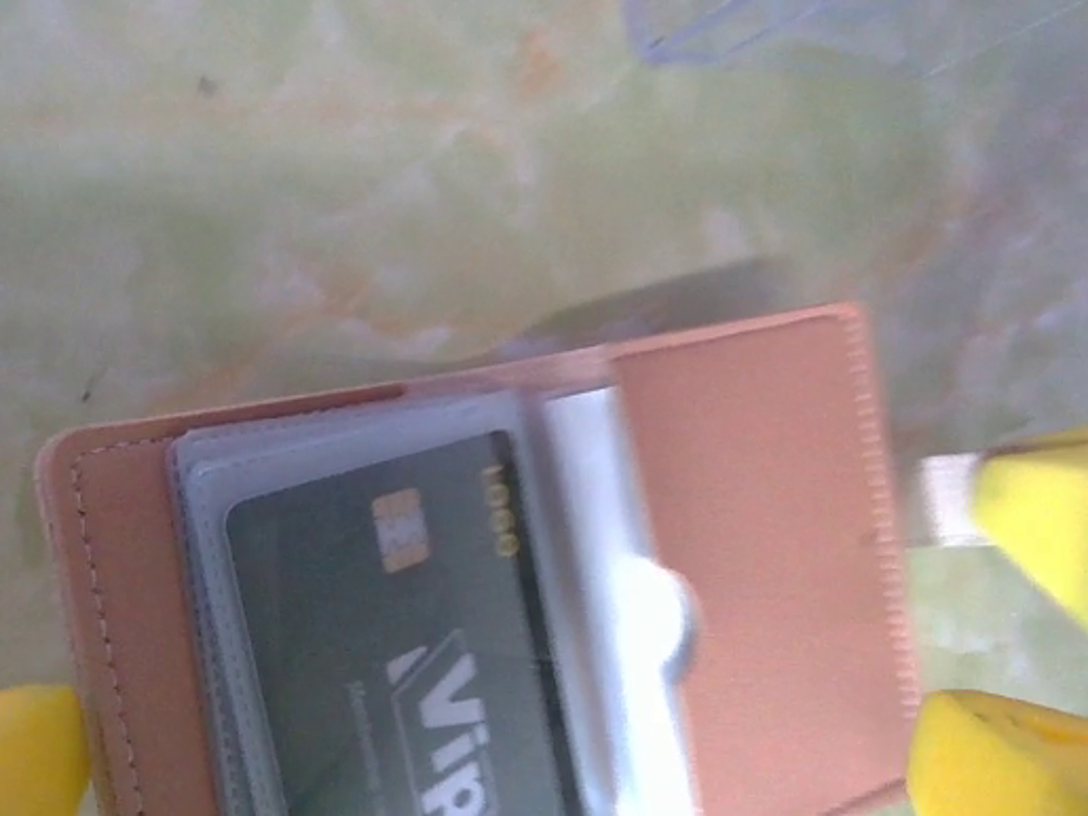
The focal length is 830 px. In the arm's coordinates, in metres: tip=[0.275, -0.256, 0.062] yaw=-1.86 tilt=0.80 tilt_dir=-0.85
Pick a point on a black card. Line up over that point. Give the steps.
Black card: at (423, 715)
Going straight down, the gripper lands at: (414, 650)
Offset right in the image ≈ 0.003 m
Offset up in the image ≈ -0.009 m
Image right, in the arm's axes = (cos(yaw), sin(yaw)) = (cos(-1.86), sin(-1.86)) = (-0.285, -0.958)
Image up, in the arm's axes = (-sin(yaw), cos(yaw)) = (0.958, -0.285)
Move = offset right × image right + offset up × image up = 0.003 × (-0.285, -0.958) + (-0.009) × (0.958, -0.285) = (-0.009, 0.000) m
Target = tip + move = (0.275, -0.256) + (-0.009, 0.000) = (0.266, -0.256) m
Distance to move = √((-0.009)² + 0.000²) = 0.009 m
Lined up before moving (within 0.02 m)? 0.009 < 0.02, so yes
